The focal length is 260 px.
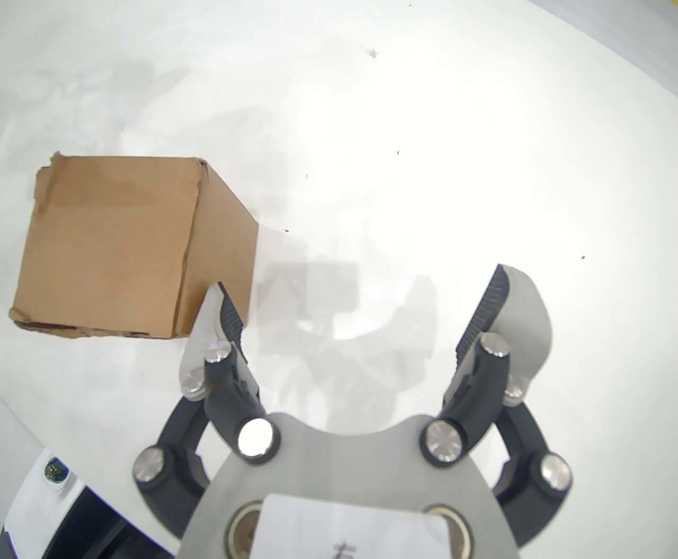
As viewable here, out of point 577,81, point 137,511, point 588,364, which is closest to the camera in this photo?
point 137,511

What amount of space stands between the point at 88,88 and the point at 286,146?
0.683 feet

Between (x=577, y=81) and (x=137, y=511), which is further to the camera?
(x=577, y=81)

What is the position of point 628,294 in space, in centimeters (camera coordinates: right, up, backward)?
(22.8, -2.5, -19.7)

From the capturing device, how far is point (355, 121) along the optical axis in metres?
0.216

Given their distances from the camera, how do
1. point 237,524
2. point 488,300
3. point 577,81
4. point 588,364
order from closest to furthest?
point 237,524 < point 488,300 < point 588,364 < point 577,81

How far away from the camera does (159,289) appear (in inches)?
3.81

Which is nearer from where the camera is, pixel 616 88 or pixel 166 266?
pixel 166 266

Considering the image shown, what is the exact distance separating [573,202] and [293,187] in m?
0.235

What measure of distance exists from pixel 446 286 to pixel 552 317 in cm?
8.5

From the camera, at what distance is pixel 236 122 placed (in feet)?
0.688

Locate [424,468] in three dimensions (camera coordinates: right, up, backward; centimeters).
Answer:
(1.6, -4.4, -5.3)

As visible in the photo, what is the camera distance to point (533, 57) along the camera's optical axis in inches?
9.48

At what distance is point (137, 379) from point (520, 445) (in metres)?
0.221

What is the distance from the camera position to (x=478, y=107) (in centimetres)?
22.5

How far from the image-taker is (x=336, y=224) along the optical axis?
0.643ft

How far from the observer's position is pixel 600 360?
18.5cm

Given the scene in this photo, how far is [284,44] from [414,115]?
0.143 metres

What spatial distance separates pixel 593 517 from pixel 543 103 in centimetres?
34.6

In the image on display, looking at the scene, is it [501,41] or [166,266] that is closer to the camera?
[166,266]

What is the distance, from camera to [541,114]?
228mm

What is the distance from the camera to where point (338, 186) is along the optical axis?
0.203m

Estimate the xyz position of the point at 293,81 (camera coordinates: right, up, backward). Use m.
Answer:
(-0.050, 0.164, -0.221)
